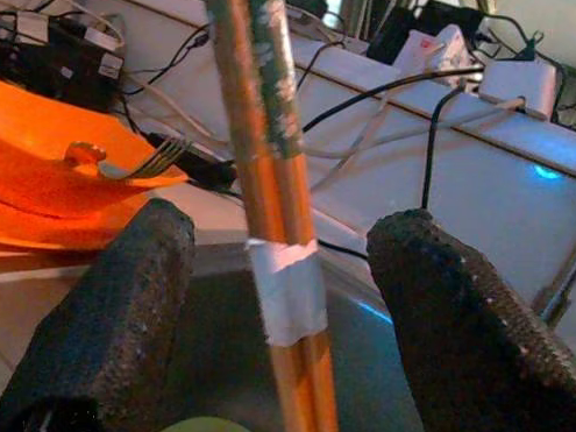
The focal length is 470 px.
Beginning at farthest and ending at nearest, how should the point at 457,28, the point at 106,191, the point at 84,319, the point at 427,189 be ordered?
the point at 457,28 > the point at 427,189 > the point at 106,191 > the point at 84,319

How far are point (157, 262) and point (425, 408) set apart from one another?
5.1 centimetres

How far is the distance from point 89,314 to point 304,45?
23.07 inches

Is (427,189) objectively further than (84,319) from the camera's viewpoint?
Yes

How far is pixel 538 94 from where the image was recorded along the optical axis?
0.470 meters

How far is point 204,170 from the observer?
24.50 inches

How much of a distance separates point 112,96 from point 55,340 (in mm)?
750

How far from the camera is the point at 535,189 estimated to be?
0.493 metres

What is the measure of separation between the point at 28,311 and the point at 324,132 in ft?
1.413

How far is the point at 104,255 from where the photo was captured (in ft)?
0.254

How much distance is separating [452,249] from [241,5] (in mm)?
53

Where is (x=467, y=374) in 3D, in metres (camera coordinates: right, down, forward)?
(0.026, 0.023, 0.071)

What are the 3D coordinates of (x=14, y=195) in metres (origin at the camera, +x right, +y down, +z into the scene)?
(-0.175, -0.013, 0.286)

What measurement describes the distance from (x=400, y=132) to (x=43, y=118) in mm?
379

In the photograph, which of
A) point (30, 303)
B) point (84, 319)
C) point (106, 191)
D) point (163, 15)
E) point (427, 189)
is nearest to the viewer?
point (84, 319)

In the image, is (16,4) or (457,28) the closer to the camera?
(457,28)

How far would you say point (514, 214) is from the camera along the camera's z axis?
0.501 m

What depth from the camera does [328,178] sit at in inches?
23.37

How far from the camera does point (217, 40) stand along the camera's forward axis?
75mm

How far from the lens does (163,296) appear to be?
75 mm

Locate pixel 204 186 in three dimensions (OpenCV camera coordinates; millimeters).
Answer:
(-112, -39, 614)

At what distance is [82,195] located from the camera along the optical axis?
28.4cm

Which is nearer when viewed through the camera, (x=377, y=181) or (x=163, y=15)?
(x=377, y=181)
